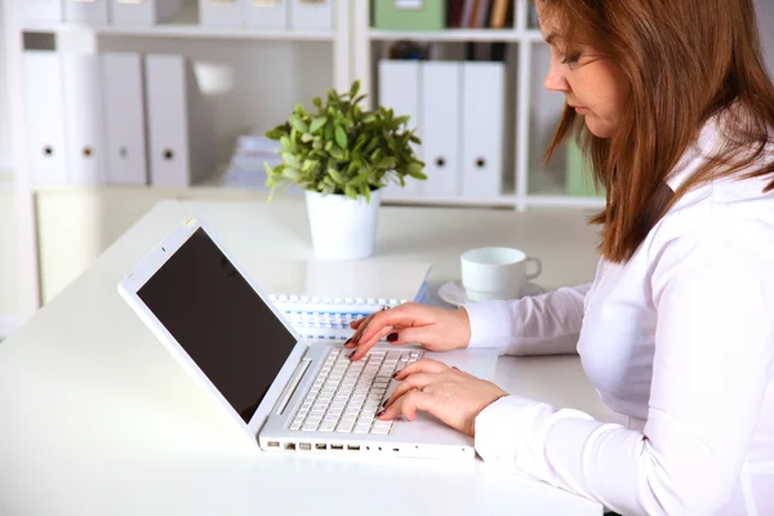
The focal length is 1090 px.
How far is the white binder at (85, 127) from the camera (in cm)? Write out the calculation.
Edge pixels: (79, 53), (86, 185)
Real size ≈ 35.9 cm
Size in the image = √((86 − 79)² + (185 − 53)²) = 132 px
Distance = focal length × real size / size in the image = 1090 × 35.9 / 132 = 296.4 cm
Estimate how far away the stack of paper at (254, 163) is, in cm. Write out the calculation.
Edge pixels: (237, 138), (302, 192)
Real size ≈ 23.9 cm
Size in the image = √((302 − 237)² + (192 − 138)²) = 85 px
Distance = focal length × real size / size in the image = 1090 × 23.9 / 85 = 306.5 cm
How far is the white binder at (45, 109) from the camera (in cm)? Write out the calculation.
Edge pixels: (41, 51), (49, 184)
Real size ≈ 36.5 cm
Size in the image = √((49 − 41)² + (184 − 51)²) = 133 px
Distance = focal length × real size / size in the image = 1090 × 36.5 / 133 = 299.1 cm
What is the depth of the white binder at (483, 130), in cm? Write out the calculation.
Edge pixels: (482, 62), (482, 197)
Real size ≈ 35.3 cm
Size in the image = 197 − 62 = 135 px
Distance = focal length × real size / size in the image = 1090 × 35.3 / 135 = 285.0 cm
